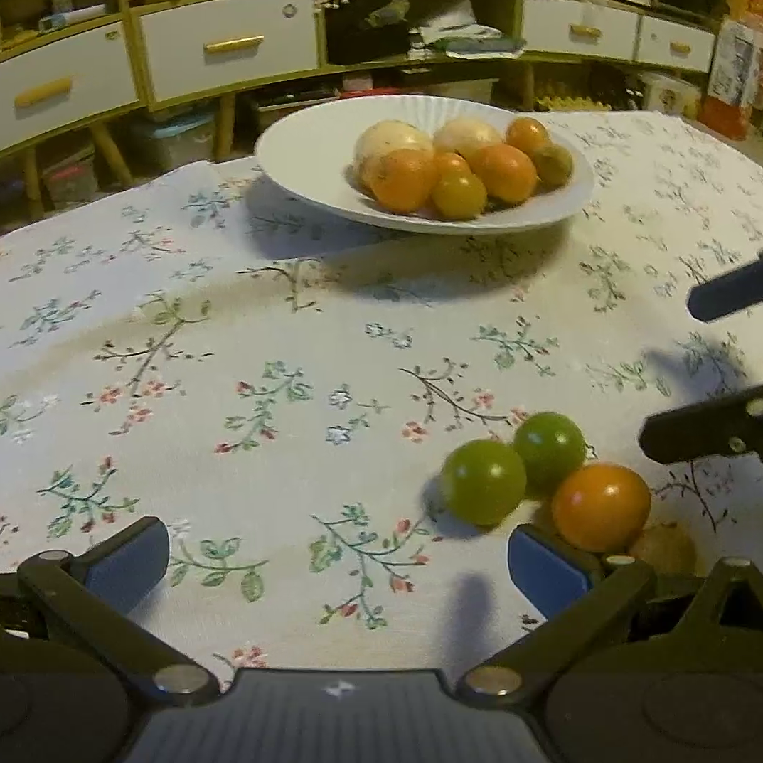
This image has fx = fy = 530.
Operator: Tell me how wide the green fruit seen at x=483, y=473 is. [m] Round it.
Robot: Something like 0.03 metres.
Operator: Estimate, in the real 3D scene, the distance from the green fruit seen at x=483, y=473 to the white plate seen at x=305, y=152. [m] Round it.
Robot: Somewhere around 0.25 metres.
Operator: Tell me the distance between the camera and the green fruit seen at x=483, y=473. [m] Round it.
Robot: I'd say 0.17 metres.
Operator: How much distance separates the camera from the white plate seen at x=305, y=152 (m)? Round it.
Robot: It's roughly 0.32 metres from the lens.
